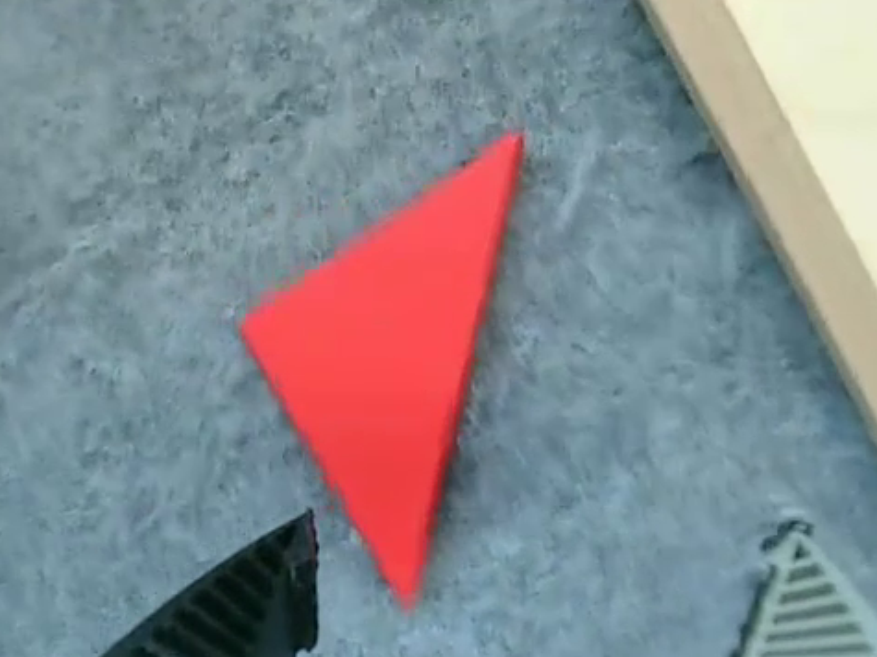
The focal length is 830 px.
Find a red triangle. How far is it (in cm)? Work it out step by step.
Pixel: (392, 362)
Opposite edges: (245, 318), (470, 372)
Size in pixels = sqrt((470 - 245)**2 + (372 - 318)**2) = 231 px
Real size ~ 4.7 cm
Distance = focal length * real size / size in pixels = 830 * 4.7 / 231 = 16.9 cm
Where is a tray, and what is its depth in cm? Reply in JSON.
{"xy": [798, 233], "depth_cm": 14.4}
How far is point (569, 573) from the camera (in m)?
0.172
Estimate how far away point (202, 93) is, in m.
0.174
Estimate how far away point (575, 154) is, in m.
0.158
